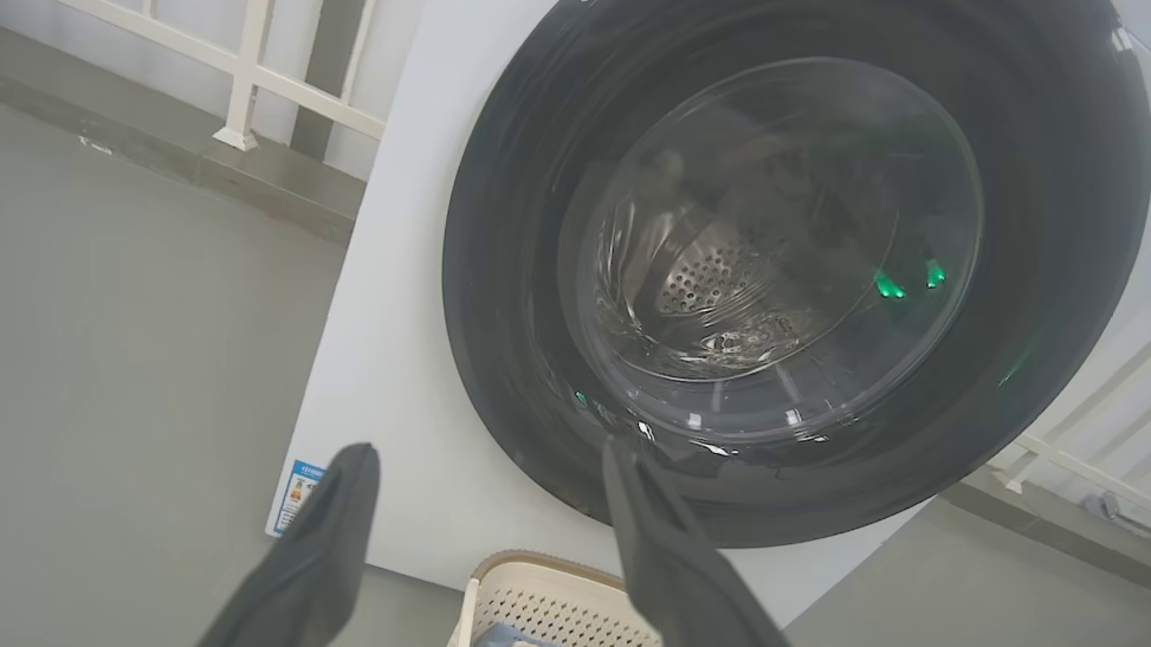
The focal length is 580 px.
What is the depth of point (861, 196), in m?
0.43
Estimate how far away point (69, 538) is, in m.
0.53
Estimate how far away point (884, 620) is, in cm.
100.9
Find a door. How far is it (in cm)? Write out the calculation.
Location: (508, 293)
Opposite edges: (443, 244), (1140, 244)
Size in pixels = 1140 - 443 = 697 px
Physical size ~ 47.3 cm
Distance from the camera = focal length * physical size / size in pixels = 580 * 47.3 / 697 = 39.4 cm
